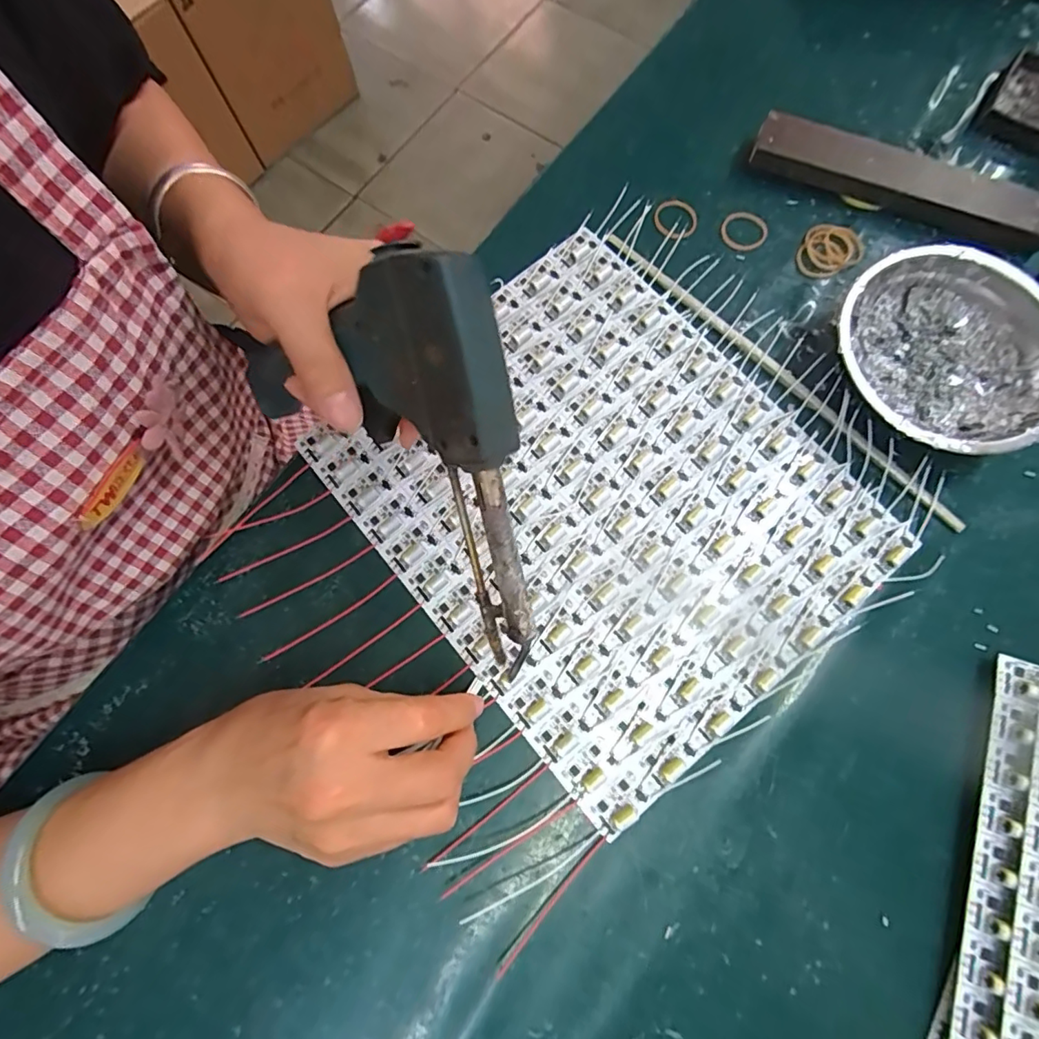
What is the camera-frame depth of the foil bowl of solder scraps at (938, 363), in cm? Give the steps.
Opposite edges: (940, 244), (940, 450)
Real size across the line of sight ≈ 12.1 cm
Apparent size = 450 − 244 = 206 px
Focal length ≈ 520 px
Depth = focal length × real size ÷ apparent size = 520 × 12.1 ÷ 206 = 30.5 cm
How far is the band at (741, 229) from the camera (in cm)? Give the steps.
Opposite edges: (719, 232), (768, 232)
Real size across the line of sight ≈ 3.4 cm
Apparent size = 768 − 719 = 49 px
Depth = focal length × real size ÷ apparent size = 520 × 3.4 ÷ 49 = 36.1 cm
